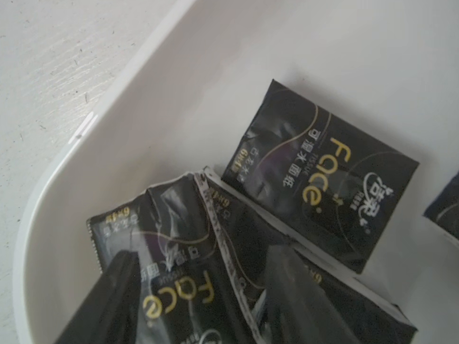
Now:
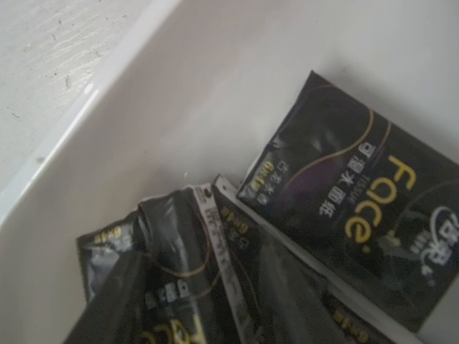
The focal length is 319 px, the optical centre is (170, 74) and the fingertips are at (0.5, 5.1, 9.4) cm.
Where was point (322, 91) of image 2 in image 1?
[280, 93]
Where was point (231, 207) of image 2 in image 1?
[216, 187]
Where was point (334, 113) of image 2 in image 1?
[289, 109]
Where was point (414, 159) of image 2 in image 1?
[348, 139]
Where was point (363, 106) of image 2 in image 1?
[310, 103]
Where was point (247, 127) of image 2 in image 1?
[228, 125]
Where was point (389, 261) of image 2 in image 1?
[335, 217]
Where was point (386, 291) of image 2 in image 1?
[336, 242]
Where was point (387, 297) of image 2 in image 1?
[337, 246]
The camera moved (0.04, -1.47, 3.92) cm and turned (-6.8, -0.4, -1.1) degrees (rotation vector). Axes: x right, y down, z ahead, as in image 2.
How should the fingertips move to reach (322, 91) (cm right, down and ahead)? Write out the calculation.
In image 1: (280, 93)
Lens distortion: small
Corrected for the turn = (280, 93) rotated by (6.8, 0.4, 1.1) degrees = (282, 57)
Shift in x = 282 - 322 = -40 px
Pixels from centre = 282 - 170 = 112 px
Depth = (focal length × move right - pixels from centre × move ahead) / shift = (319 × 0.04 - 112 × 3.92) / (-40) = (12.76 - 439.04) / (-40) = -426.28 / (-40) = 10.7 cm
Right of the camera = (x - centre x) × depth / focal length = (322 - 170) × 10.7 / 319 = 5.1 cm
Down from the camera = (y - centre y) × depth / focal length = (91 - 74) × 10.7 / 319 = 0.6 cm
From the fingertips = (right, down, depth) - fingertips = (5.1, 0.6, 10.7) - (0.5, 5.1, 9.4) = (4.6, -4.5, 1.3) cm
Between the fingers? no
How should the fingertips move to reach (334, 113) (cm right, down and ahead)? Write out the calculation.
In image 1: (289, 109)
Lens distortion: small
Corrected for the turn = (289, 109) rotated by (6.8, 0.4, 1.1) degrees = (290, 73)
Shift in x = 290 - 334 = -44 px
Pixels from centre = 290 - 170 = 120 px
Depth = (focal length × move right - pixels from centre × move ahead) / shift = (319 × 0.04 - 120 × 3.92) / (-44) = (12.76 - 470.4) / (-44) = -457.64 / (-44) = 10.4 cm
Right of the camera = (x - centre x) × depth / focal length = (334 - 170) × 10.4 / 319 = 5.3 cm
Down from the camera = (y - centre y) × depth / focal length = (113 - 74) × 10.4 / 319 = 1.3 cm
From the fingertips = (right, down, depth) - fingertips = (5.3, 1.3, 10.4) - (0.5, 5.1, 9.4) = (4.8, -3.8, 1.0) cm
Between the fingers? no
